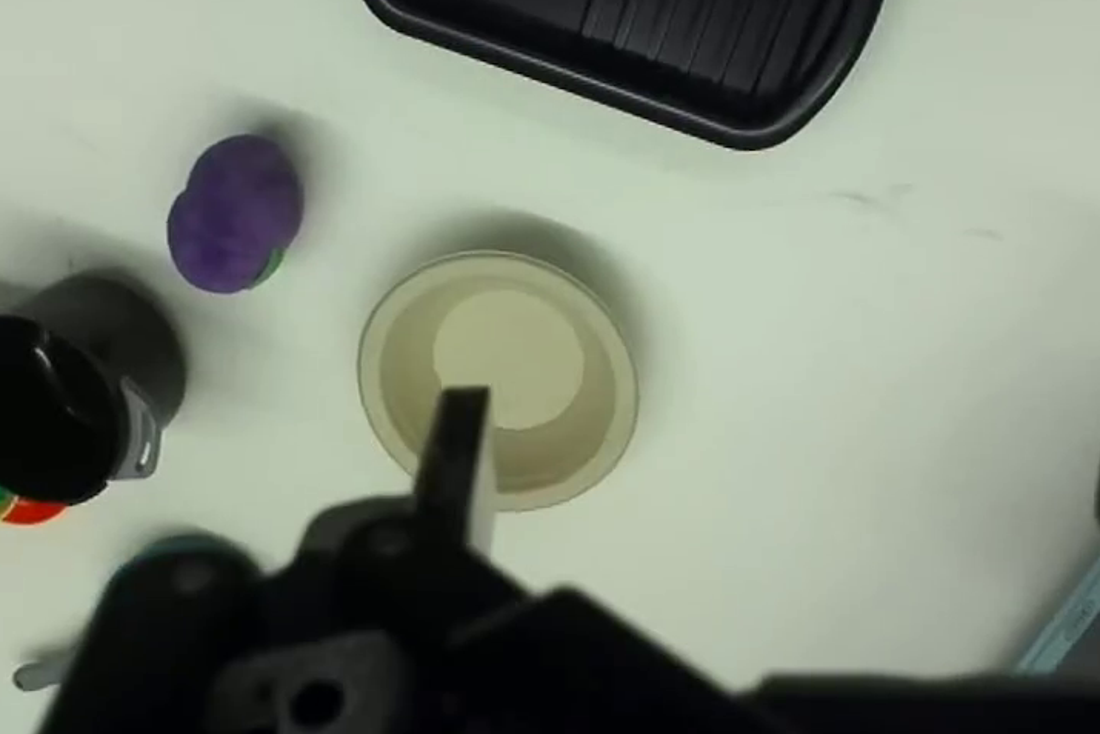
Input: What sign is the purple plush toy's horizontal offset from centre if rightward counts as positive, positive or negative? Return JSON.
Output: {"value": "negative"}
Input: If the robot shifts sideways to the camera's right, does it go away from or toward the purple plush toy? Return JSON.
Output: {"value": "away from"}
